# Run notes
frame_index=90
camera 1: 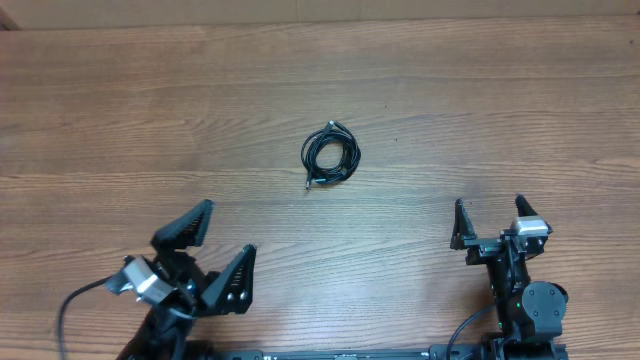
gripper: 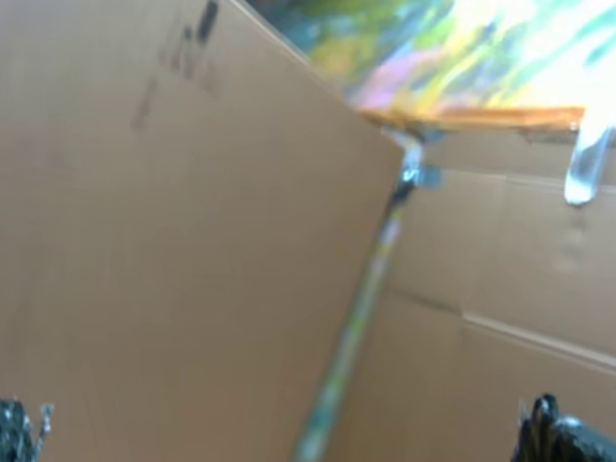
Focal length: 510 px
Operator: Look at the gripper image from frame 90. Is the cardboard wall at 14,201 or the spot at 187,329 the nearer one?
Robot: the cardboard wall at 14,201
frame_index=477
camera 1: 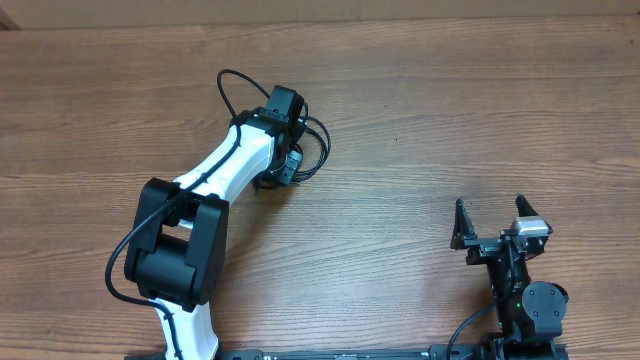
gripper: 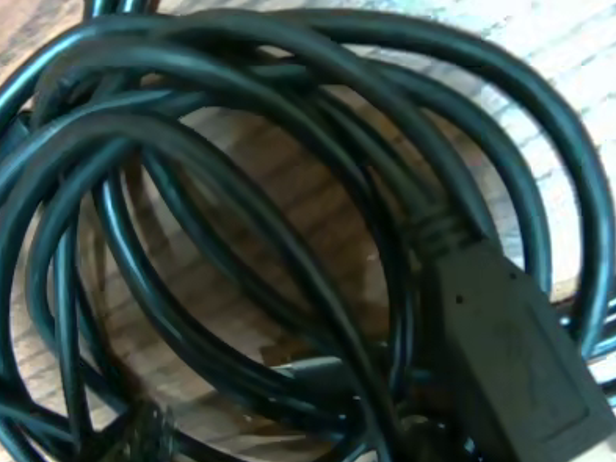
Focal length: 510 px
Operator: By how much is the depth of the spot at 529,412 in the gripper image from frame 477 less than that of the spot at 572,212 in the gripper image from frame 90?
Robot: 817 mm
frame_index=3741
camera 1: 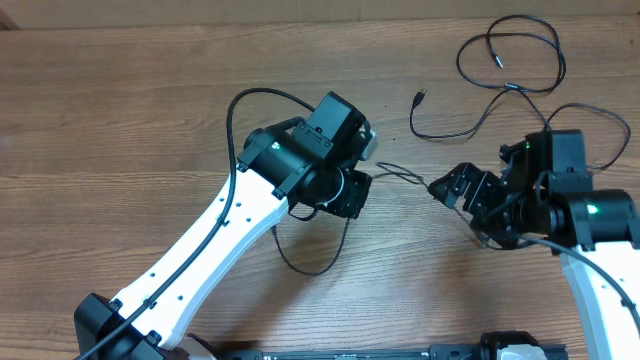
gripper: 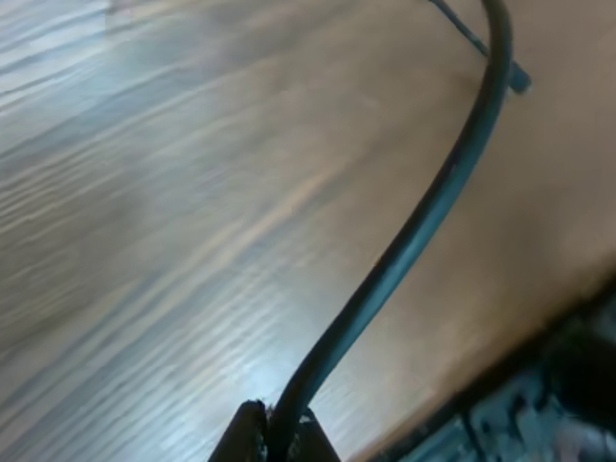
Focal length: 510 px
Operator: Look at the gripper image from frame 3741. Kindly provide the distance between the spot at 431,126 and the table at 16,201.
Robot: 254 mm
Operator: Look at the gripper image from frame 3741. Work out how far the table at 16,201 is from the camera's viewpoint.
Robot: 249 mm
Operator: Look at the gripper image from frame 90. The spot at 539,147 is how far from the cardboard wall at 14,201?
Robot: 851 mm
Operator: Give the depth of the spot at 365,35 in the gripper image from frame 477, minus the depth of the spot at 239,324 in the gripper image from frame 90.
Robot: -753 mm
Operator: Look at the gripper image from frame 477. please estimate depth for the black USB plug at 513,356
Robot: 70 mm
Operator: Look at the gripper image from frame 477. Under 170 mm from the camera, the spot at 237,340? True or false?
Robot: true
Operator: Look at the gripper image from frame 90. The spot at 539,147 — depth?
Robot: 945 mm
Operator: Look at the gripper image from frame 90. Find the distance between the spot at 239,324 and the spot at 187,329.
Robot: 101 mm
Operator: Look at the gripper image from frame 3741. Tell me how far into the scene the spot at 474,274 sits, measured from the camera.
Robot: 381 mm
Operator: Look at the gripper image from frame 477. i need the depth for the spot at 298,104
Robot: 80 mm
